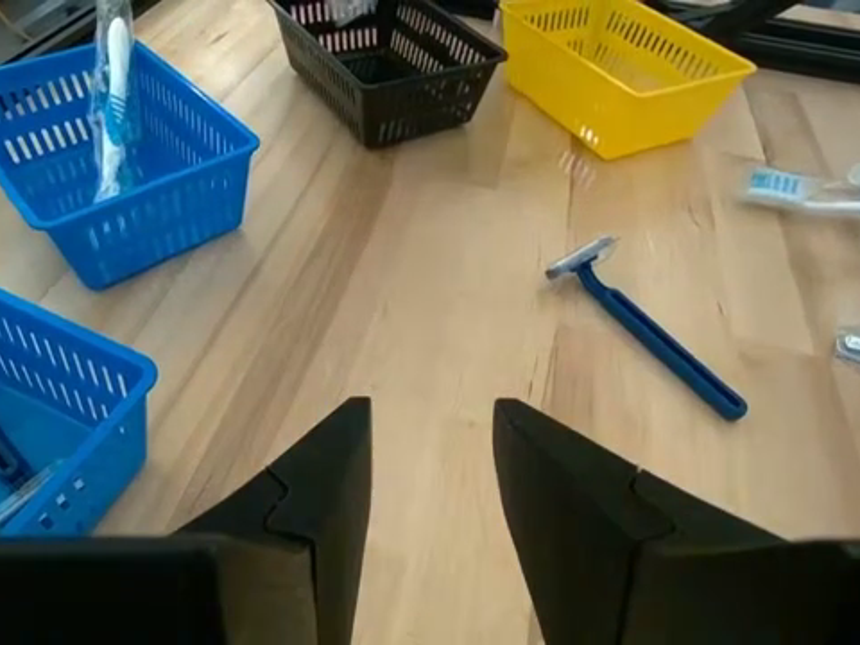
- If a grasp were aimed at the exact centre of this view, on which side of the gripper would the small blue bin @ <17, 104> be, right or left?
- Left.
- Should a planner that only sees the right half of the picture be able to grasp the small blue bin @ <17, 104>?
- No.
